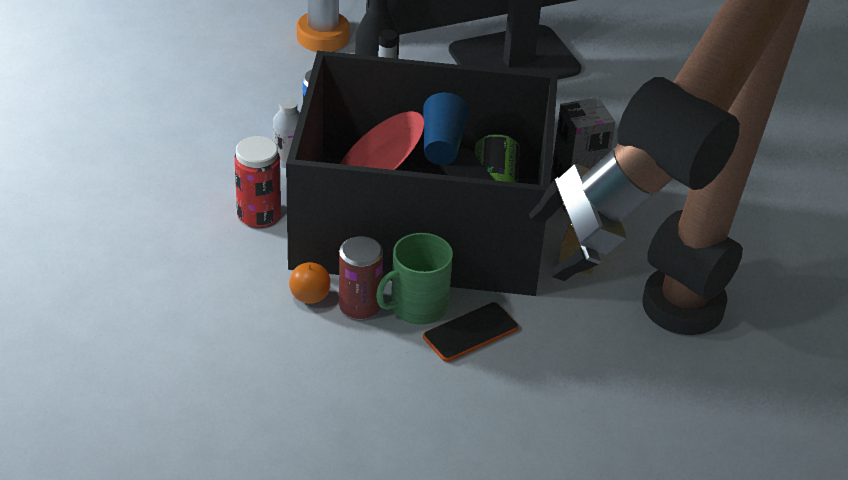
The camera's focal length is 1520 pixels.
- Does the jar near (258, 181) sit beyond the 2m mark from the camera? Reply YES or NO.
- YES
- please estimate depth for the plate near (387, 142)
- ~2.51m
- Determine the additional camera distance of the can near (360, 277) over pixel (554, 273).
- ~0.39m
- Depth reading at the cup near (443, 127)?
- ~2.39m
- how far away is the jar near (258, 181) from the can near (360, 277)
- ~0.27m
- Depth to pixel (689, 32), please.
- ~3.00m
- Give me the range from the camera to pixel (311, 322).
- ~2.35m
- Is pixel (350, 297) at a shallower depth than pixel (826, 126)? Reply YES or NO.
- YES
